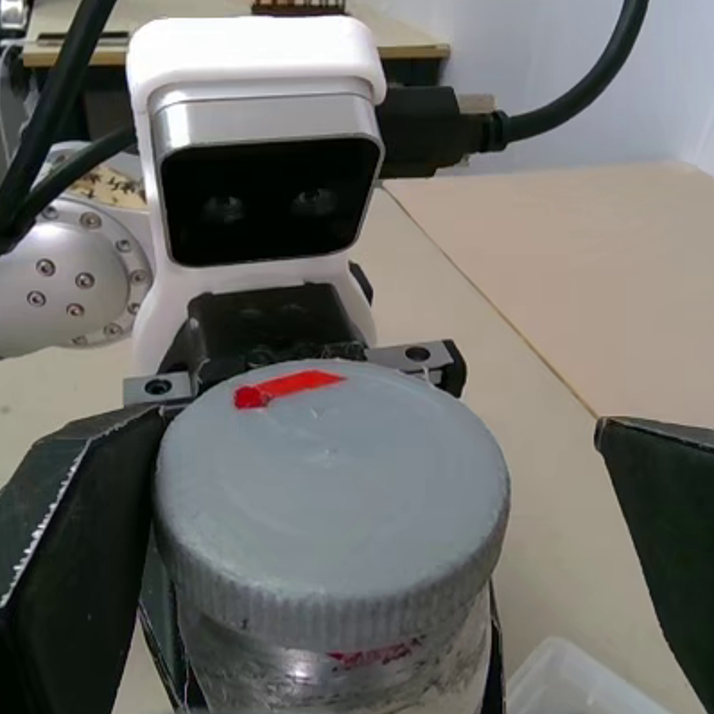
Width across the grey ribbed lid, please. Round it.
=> 4 cm
